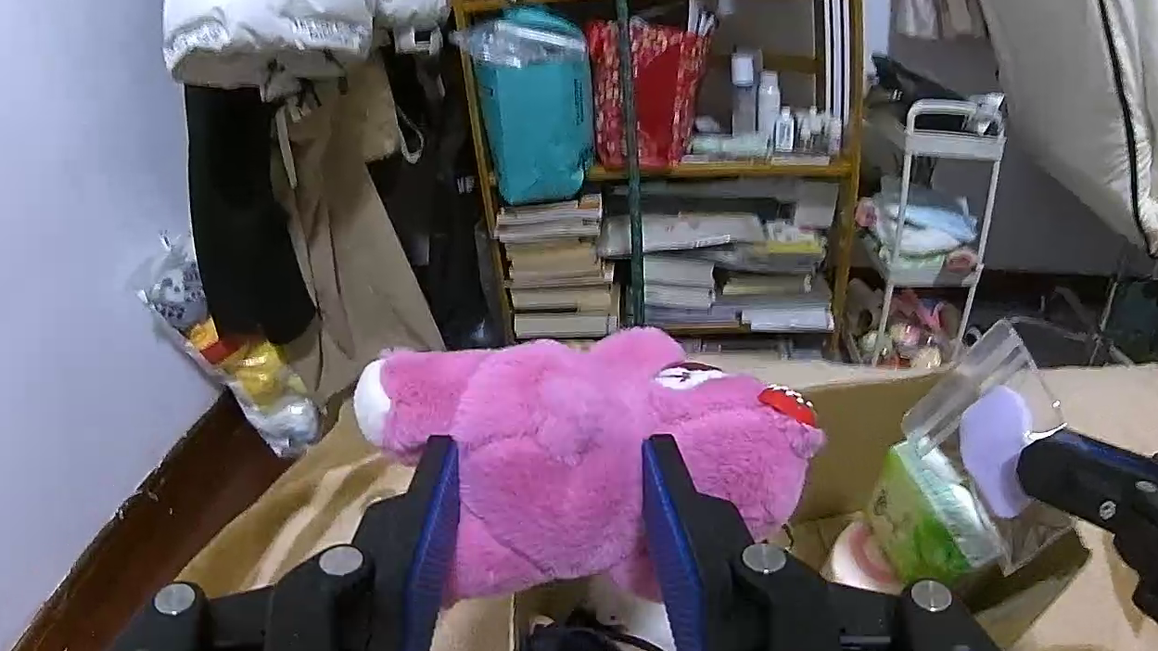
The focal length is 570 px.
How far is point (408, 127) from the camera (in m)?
1.04
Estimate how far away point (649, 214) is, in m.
1.06
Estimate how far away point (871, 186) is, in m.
0.97
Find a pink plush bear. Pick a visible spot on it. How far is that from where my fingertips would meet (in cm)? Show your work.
Where the fingertips would meet: pixel (550, 454), depth ≈ 13.1 cm
Pink plush bear: pixel (546, 421), depth ≈ 11.2 cm
Forward = object depth - fingertip depth = 11.2 - 13.1 = -1.9 cm
Right of the fingertips ≈ -0.1 cm
Down from the fingertips ≈ -1.2 cm
Distance = sqrt(forward^2 + right^2 + down^2) = sqrt((-1.9)^2 + (-0.1)^2 + (-1.2)^2) = 2.2 cm
